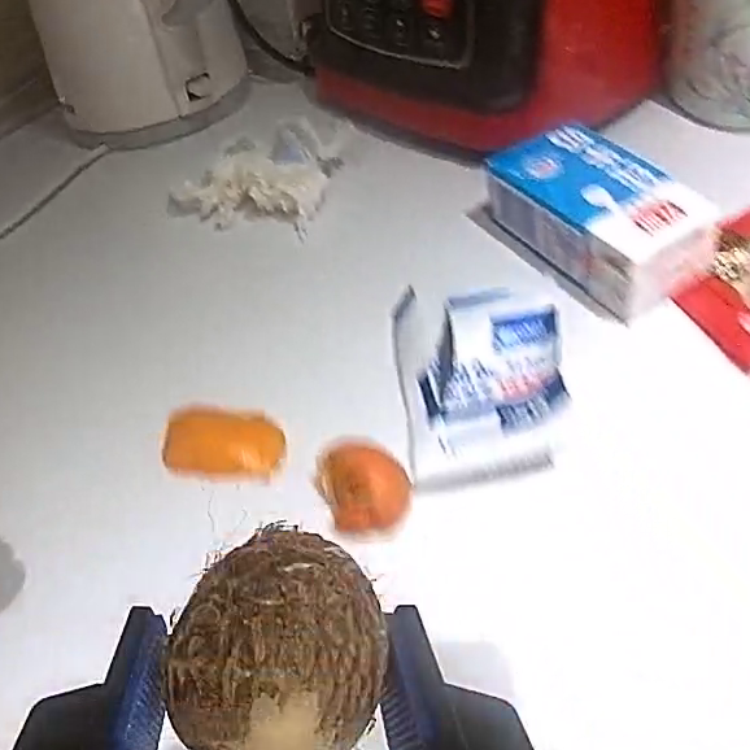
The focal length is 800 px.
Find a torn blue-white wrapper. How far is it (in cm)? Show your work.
Location: (487, 383)
Opposite edges: (404, 394), (565, 374)
Size in the image = sqrt((565 - 404)^2 + (394 - 374)^2) = 162 px
Real size ≈ 6.9 cm
Depth = focal length * real size / size in the image = 800 * 6.9 / 162 = 34.1 cm
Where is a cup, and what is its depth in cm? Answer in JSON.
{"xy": [732, 17], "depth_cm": 37.4}
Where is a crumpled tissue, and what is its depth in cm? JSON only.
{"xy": [258, 179], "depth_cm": 43.7}
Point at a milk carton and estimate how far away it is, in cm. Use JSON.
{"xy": [598, 214], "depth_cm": 33.3}
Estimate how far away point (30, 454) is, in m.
0.363
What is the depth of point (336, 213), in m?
0.443
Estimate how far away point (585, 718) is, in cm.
23.3
